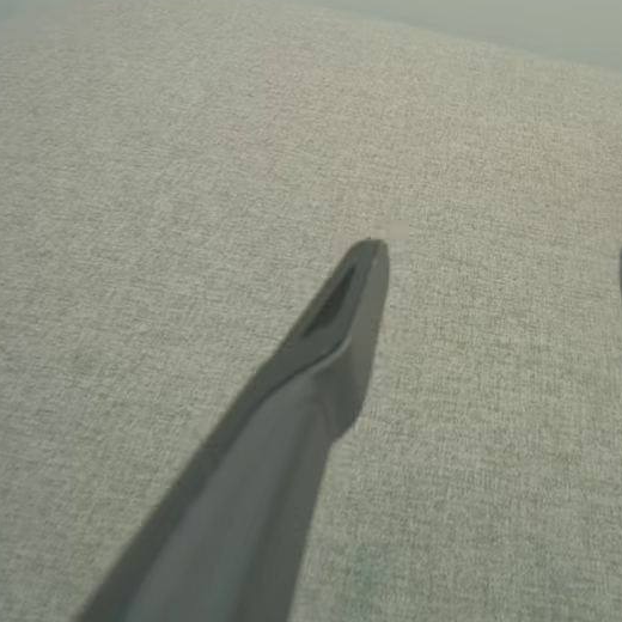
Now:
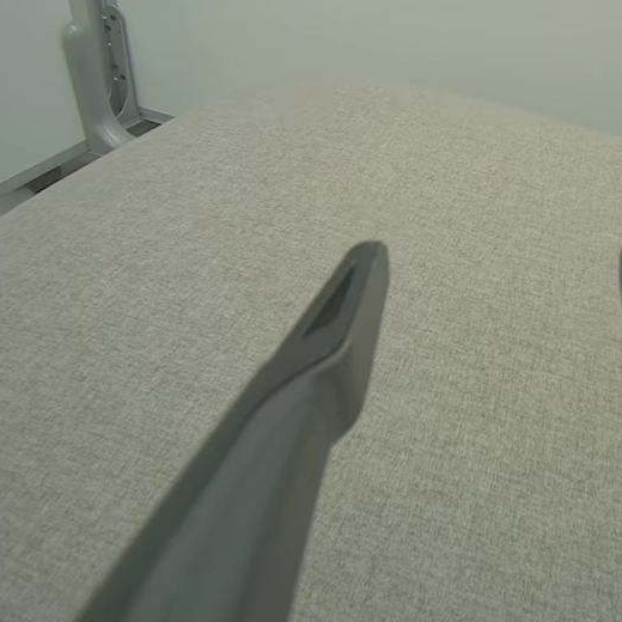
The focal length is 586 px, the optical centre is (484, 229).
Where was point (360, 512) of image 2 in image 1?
[125, 499]
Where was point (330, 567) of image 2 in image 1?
[83, 572]
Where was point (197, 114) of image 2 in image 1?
out of view
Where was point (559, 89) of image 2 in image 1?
out of view
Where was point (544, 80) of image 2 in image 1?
out of view
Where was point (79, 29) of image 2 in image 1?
out of view
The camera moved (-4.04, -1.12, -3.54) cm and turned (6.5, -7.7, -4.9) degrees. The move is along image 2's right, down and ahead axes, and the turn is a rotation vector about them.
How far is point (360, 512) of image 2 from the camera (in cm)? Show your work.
In image 1: (125, 499)
Lens distortion: too large to triangulate
Depth by eye ≈ 19.0 cm
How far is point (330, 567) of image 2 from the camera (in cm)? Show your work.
In image 1: (83, 572)
Lens distortion: too large to triangulate
Depth by eye ≈ 17.7 cm
